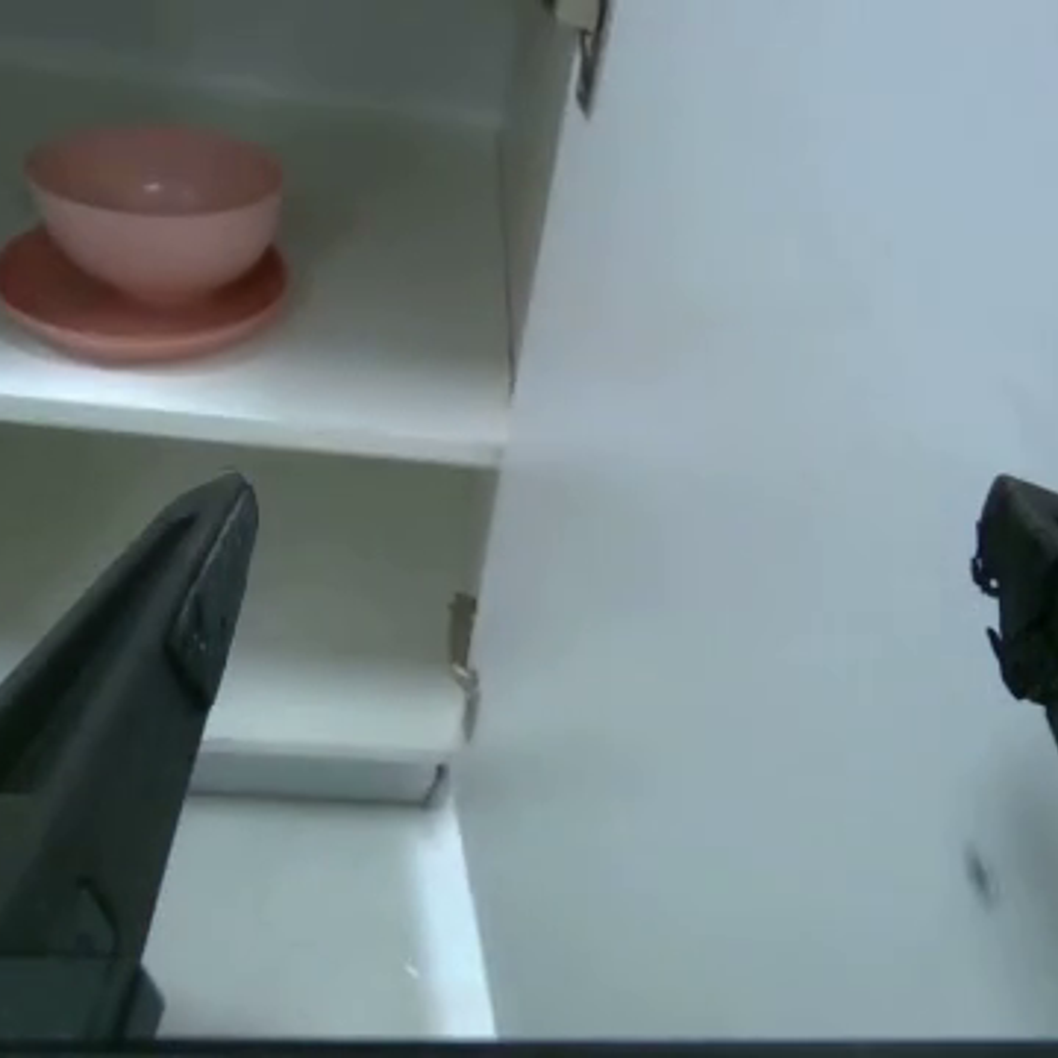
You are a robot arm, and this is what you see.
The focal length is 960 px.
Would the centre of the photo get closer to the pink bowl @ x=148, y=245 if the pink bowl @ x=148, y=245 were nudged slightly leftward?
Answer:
no
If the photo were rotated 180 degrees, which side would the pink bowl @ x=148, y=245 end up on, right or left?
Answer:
right
